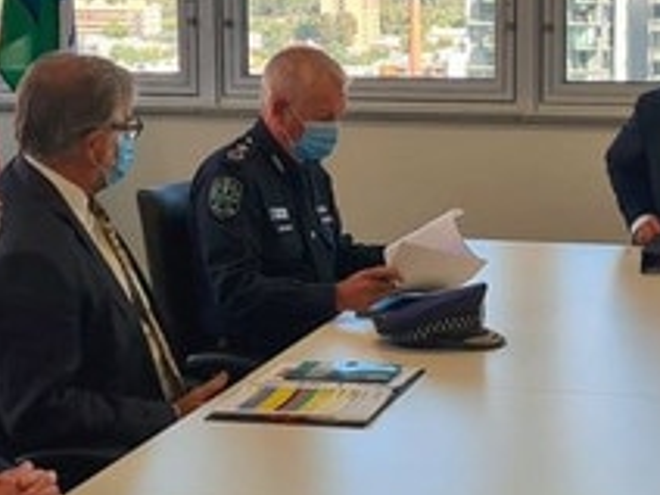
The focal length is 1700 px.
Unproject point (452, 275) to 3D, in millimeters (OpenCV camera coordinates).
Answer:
(257, 58, 3532)

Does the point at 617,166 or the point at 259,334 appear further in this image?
the point at 617,166

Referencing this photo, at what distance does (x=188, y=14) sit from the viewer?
251 inches

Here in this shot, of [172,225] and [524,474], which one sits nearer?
[524,474]

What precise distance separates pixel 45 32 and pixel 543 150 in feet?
5.95

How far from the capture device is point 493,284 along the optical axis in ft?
12.6

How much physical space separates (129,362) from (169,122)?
3491 millimetres

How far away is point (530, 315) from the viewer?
3515mm

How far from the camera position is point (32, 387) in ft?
8.93

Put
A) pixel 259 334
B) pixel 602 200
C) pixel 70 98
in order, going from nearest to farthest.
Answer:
pixel 70 98
pixel 259 334
pixel 602 200

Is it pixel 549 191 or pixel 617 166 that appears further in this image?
pixel 549 191

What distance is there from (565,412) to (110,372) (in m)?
0.76

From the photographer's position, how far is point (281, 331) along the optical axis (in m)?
3.61

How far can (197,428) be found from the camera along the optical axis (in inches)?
107

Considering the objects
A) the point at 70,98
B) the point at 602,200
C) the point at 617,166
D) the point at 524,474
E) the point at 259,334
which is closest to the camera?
the point at 524,474

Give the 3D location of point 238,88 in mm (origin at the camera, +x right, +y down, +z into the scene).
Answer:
(-339, -592, 6354)

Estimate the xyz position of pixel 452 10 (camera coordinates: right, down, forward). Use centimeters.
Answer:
(45, -86, 617)

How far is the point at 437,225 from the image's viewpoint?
142 inches

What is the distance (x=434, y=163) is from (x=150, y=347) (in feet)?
10.3

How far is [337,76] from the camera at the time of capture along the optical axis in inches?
147

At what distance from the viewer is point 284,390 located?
2893mm

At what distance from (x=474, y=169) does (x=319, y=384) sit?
3.21 m

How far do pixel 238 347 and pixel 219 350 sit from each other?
3.9 inches
